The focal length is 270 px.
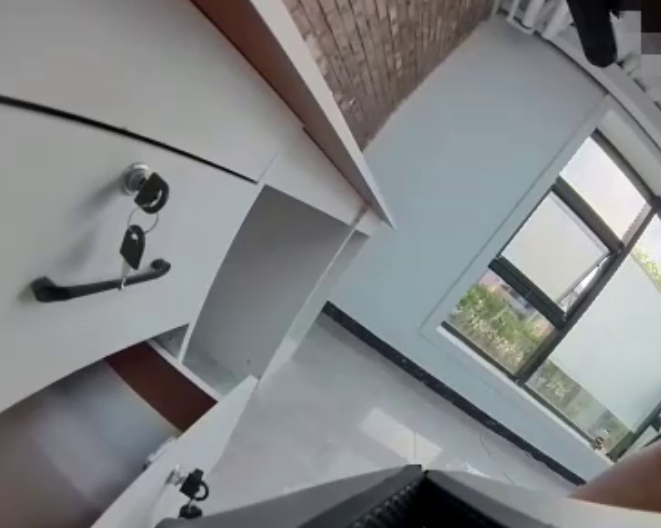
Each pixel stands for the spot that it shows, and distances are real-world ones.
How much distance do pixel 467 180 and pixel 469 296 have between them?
90.0cm

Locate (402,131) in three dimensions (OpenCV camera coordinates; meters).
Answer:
(0.450, -0.950, 1.884)

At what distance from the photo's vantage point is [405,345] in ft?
6.196

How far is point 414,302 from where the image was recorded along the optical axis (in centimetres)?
186.8

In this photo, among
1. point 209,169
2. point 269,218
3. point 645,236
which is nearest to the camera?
point 209,169

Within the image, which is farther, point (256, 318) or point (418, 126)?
point (418, 126)

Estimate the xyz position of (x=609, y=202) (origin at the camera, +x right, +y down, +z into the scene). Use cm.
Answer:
(230.7, -72.7, 163.6)

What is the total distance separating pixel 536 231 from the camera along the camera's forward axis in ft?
6.039

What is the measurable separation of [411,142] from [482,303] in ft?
4.417

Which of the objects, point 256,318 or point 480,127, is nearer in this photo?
point 256,318

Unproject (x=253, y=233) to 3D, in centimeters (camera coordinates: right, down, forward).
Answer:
(-24.3, -10.0, 91.7)

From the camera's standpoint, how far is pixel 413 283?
1.871 metres

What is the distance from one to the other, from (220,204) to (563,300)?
8.287ft

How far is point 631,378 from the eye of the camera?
4.802ft

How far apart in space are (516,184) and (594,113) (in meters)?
0.961

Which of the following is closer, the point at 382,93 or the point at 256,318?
the point at 256,318

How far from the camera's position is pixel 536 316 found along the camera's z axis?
1.808 m

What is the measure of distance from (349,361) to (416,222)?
1044 mm

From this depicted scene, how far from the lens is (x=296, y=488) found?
0.624m

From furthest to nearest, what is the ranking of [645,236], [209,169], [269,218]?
[645,236]
[269,218]
[209,169]

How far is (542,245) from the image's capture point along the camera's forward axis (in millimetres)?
1824

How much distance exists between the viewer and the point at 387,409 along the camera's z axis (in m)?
1.268

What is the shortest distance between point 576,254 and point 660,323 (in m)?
1.314
